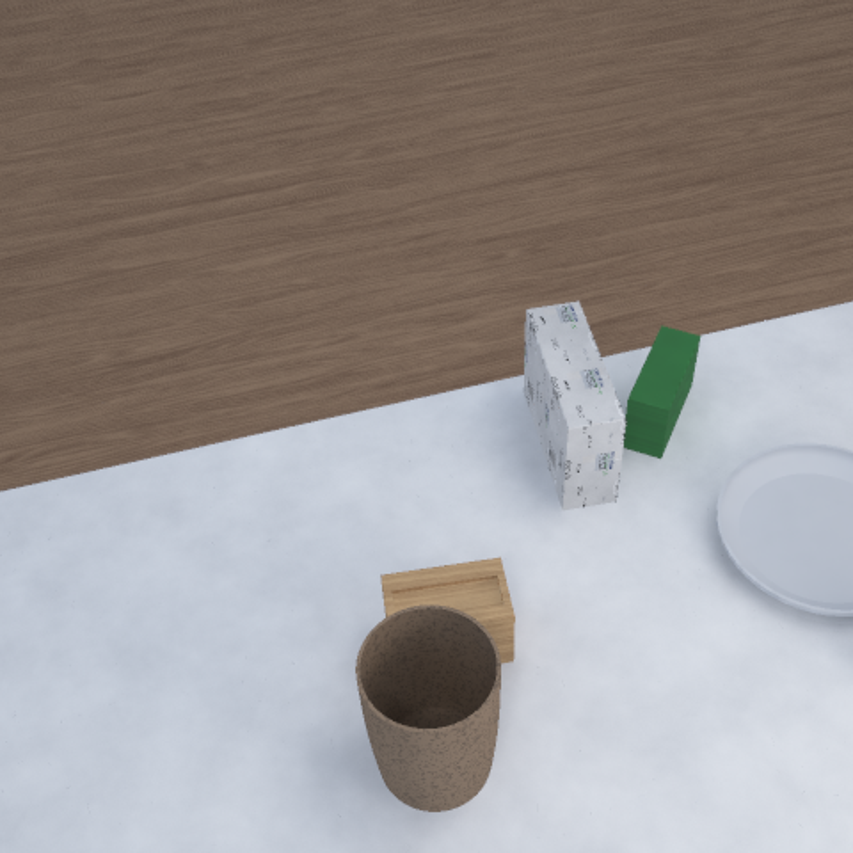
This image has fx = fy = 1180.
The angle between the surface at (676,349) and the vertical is 90°.
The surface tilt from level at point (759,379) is 0°.
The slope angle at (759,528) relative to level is 0°.
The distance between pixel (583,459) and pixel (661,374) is 11.9 cm.
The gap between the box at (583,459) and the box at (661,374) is 2.2 cm.
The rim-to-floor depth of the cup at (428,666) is 12.4 cm.
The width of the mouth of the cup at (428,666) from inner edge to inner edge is 8.8 cm.
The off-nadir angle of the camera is 42°.
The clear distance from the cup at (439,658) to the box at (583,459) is 20.0 cm.
